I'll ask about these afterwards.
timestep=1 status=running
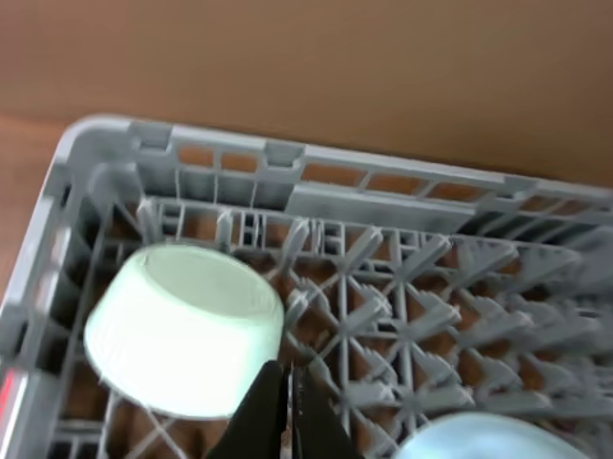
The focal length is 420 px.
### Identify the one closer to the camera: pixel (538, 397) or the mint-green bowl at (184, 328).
The mint-green bowl at (184, 328)

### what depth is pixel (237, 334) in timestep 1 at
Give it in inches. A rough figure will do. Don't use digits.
Eight inches

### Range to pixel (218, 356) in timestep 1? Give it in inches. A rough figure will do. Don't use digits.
Eight inches

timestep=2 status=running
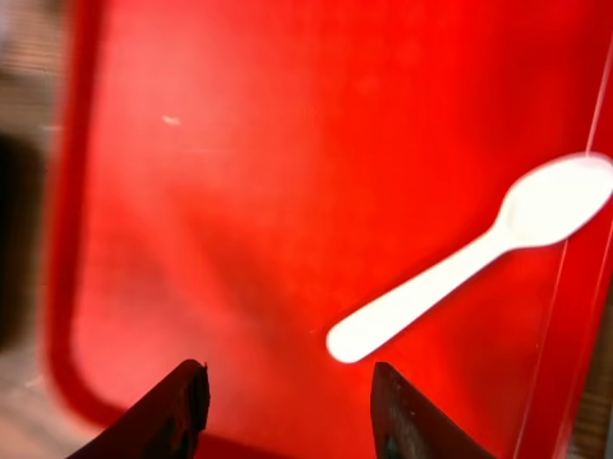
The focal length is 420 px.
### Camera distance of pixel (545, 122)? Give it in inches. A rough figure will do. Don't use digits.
Eight inches

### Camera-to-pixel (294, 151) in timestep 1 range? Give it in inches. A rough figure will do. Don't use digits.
Twelve inches

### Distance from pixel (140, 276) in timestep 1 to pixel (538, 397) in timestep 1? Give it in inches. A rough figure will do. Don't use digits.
Twelve inches

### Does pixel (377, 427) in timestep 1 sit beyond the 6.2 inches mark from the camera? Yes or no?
Yes

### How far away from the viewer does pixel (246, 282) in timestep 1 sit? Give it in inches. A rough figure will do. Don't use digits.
Ten inches

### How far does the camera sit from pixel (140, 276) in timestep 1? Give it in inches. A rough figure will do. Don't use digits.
Eight inches

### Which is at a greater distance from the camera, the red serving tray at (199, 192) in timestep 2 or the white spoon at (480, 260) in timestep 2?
The red serving tray

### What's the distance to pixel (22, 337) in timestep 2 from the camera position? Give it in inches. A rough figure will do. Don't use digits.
Eleven inches

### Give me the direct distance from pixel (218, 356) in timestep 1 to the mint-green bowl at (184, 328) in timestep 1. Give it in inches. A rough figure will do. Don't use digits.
One inch

